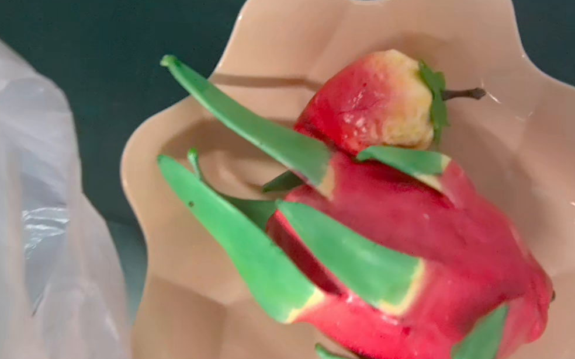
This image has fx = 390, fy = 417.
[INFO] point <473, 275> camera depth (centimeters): 15.4
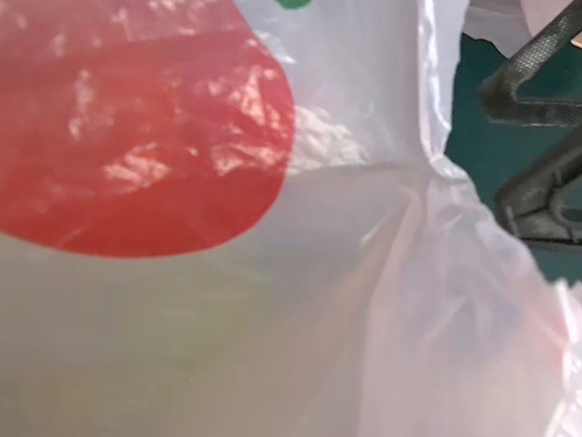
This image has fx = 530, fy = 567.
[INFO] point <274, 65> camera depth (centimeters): 9.3
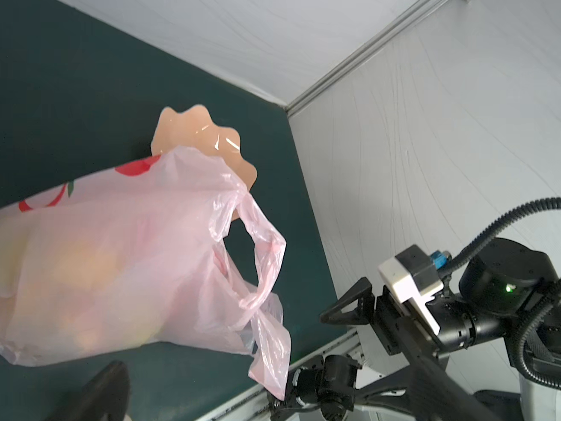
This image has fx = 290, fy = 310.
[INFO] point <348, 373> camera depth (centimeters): 55.4
